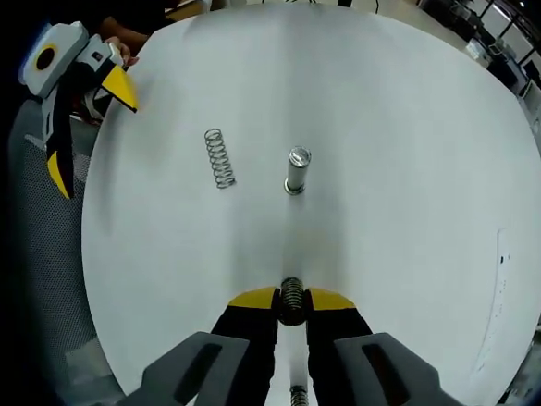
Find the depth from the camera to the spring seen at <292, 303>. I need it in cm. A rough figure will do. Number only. 10
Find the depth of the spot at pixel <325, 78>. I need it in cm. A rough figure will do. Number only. 17
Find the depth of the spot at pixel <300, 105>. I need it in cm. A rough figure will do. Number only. 17
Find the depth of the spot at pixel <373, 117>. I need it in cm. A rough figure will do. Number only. 16
